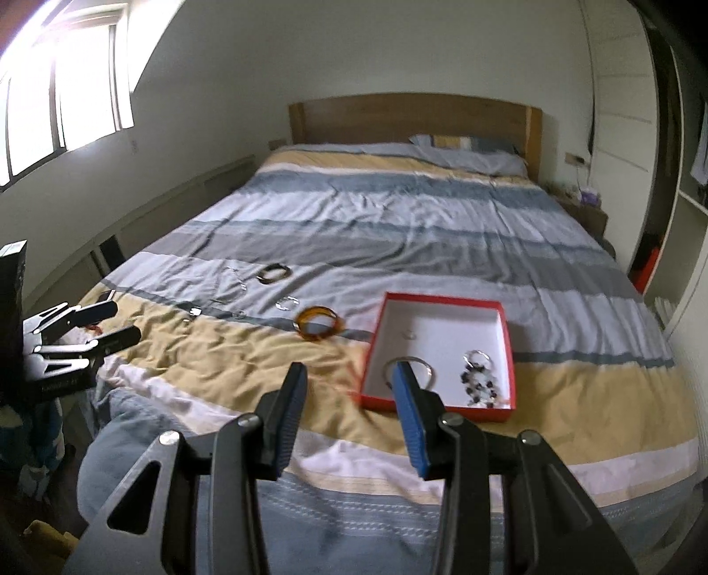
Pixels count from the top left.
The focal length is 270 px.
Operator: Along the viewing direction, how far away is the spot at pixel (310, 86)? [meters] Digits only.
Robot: 1.58
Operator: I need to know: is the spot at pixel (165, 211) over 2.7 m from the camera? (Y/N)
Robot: N.
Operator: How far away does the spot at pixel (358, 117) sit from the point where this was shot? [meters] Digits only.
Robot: 1.63
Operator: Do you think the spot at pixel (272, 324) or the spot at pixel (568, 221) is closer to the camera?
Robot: spot at pixel (272, 324)
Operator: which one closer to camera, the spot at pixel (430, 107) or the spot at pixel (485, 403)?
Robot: spot at pixel (485, 403)
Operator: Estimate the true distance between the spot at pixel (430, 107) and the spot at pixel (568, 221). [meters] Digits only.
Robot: 1.24
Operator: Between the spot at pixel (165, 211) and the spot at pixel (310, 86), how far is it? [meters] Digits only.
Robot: 1.38
